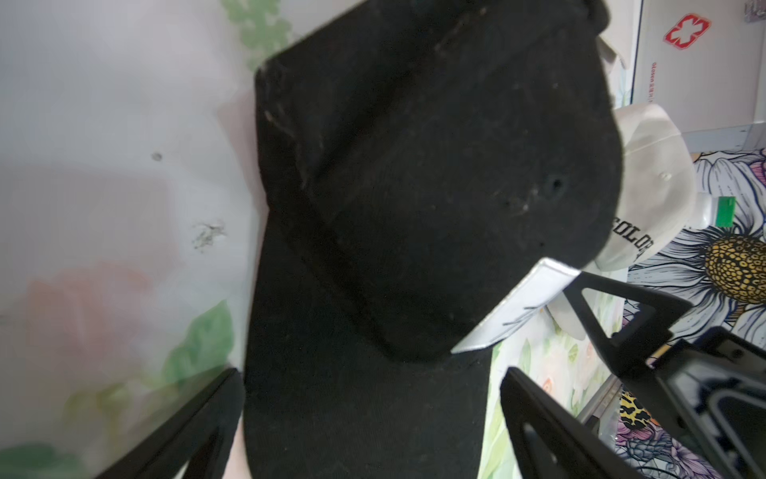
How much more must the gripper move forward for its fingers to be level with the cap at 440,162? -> That'd be 11 mm.
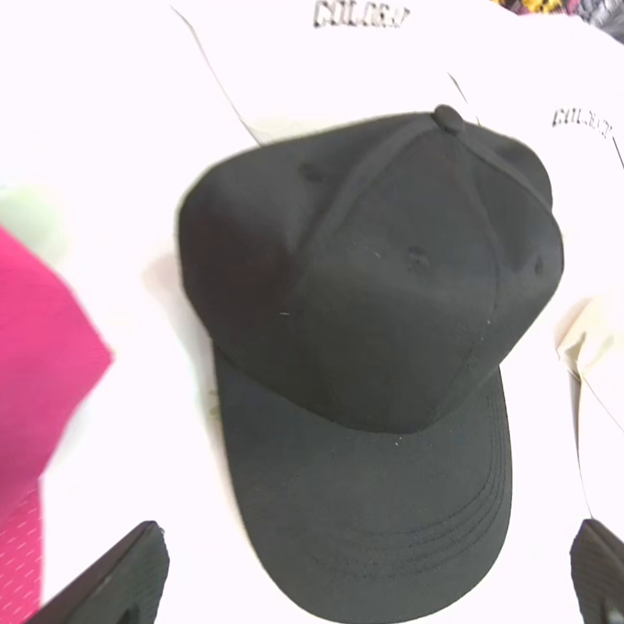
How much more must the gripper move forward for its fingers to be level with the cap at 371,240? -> That'd be 88 mm.
